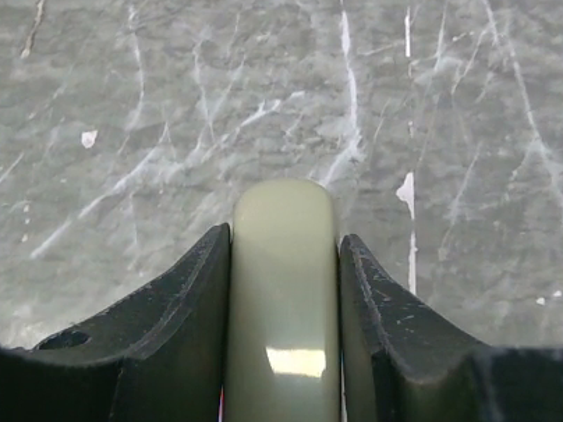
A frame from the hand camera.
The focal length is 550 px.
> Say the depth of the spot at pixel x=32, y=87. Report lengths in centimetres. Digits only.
30.9
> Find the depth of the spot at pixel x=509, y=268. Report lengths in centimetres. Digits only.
28.8
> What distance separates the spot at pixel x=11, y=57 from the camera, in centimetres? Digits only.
31.5
